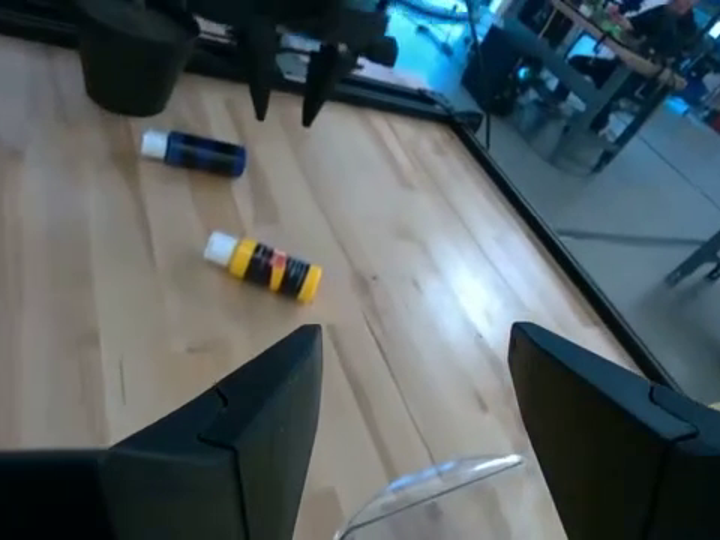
Operator: For alignment with the blue bottle at (185,150), what lateral step should the arm take?
Robot: left by 20.7 cm
Operator: For alignment with the yellow bottle at (258,263), what lateral step should the arm take?
Robot: left by 11.7 cm
Operator: How far is the blue bottle at (185,150) in front of your fingers, counting only the direction they point?
Robot: roughly 39.7 cm
Operator: How far should I advance the hand so its fingertips are level with the yellow bottle at (258,263)?
Robot: roughly 29.7 cm
